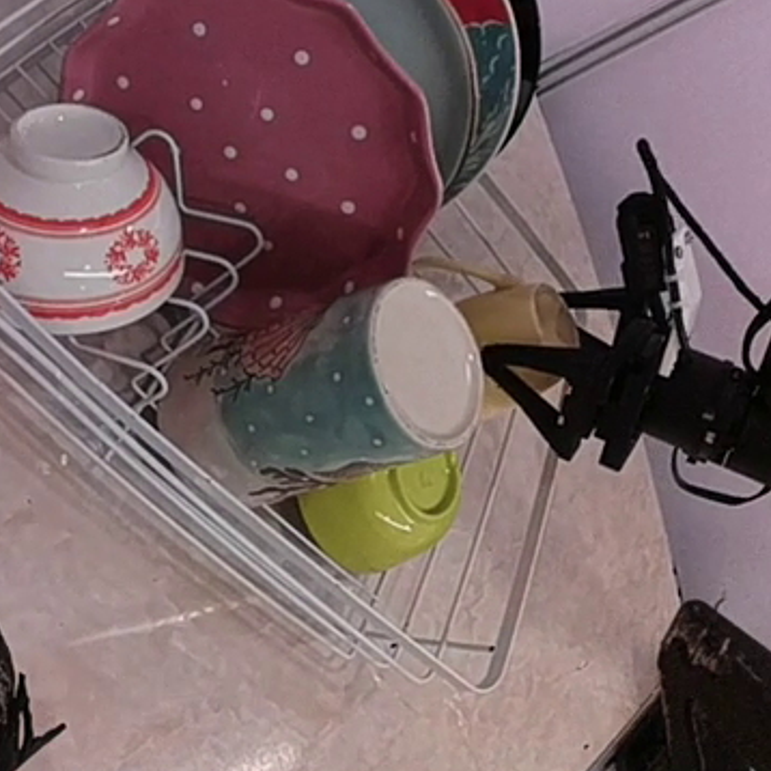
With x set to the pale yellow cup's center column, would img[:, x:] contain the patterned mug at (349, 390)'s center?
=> No
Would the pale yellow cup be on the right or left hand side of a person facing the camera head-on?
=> Left
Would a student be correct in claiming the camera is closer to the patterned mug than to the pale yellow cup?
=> Yes
